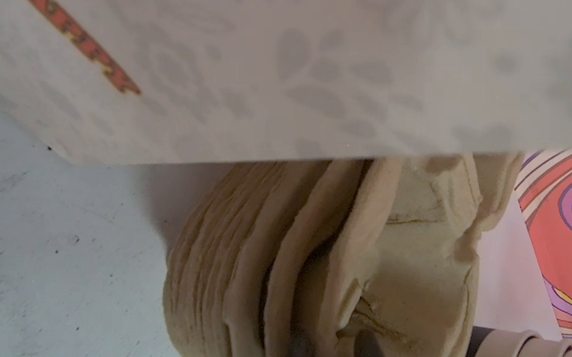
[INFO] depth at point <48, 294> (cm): 16.0
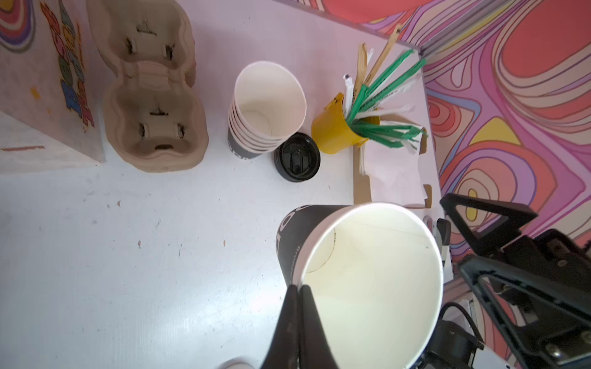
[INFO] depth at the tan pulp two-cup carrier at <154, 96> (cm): 27.5
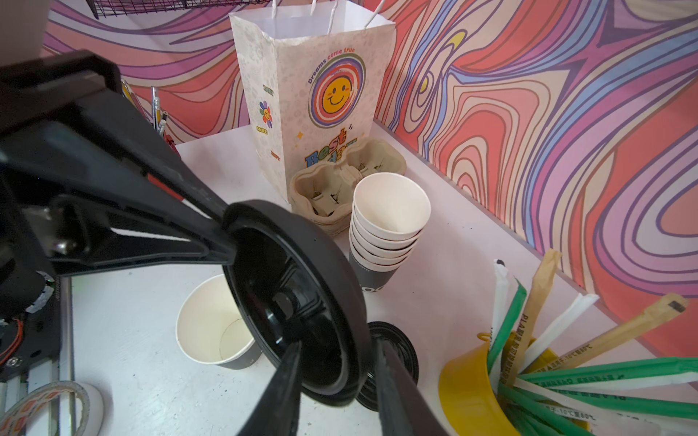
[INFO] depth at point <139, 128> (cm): 11.4
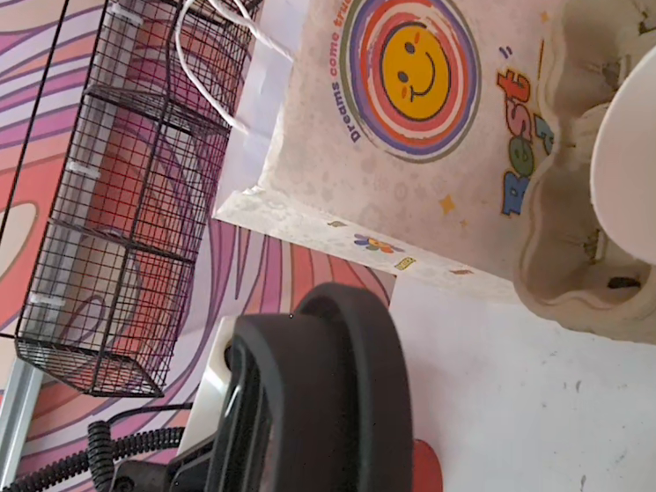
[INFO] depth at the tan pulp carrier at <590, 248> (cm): 38.7
